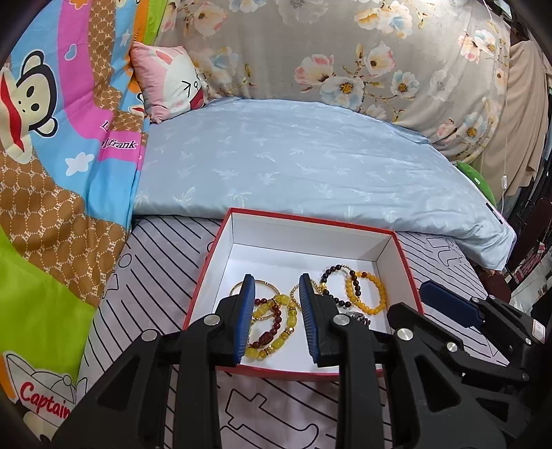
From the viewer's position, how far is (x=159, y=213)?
31.1 centimetres

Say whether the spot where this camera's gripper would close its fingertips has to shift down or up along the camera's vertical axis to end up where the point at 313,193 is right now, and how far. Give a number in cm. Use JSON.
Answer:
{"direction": "up", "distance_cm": 8.8}

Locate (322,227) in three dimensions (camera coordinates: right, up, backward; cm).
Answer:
(6.0, -0.3, -27.0)

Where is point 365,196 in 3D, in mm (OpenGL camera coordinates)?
(171, 54, -381)

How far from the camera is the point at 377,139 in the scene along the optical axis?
0.745 metres

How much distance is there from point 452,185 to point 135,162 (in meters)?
0.959

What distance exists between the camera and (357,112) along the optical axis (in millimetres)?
946

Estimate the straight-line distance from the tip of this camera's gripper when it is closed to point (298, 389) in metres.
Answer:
0.135

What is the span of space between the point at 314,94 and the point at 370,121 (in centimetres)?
30.5

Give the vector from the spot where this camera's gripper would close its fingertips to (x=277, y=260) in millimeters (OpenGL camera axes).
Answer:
(3, -15, -160)

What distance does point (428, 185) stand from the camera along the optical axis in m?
0.501

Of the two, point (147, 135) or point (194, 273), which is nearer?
point (194, 273)

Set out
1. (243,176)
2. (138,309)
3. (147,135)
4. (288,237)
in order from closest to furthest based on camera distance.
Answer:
(138,309), (288,237), (243,176), (147,135)

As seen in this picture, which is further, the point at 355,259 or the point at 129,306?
the point at 355,259

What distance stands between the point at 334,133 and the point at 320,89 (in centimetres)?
37.9

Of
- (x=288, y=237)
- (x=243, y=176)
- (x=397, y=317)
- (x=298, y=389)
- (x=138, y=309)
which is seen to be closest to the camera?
(x=397, y=317)

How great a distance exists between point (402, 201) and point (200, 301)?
41.2 cm

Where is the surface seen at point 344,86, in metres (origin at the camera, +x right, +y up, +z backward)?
(0.334, 0.671, -0.835)

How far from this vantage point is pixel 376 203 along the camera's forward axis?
36.4 cm

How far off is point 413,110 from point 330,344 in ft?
4.096

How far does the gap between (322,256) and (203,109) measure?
0.780 m

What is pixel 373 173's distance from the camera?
474 mm

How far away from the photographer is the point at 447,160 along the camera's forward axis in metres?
0.835

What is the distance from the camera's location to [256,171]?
397mm

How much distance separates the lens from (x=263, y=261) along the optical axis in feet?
0.938

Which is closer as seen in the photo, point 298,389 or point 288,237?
point 298,389

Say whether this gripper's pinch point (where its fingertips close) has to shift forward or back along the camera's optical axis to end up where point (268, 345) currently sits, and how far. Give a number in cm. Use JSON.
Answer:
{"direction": "forward", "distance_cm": 6.7}
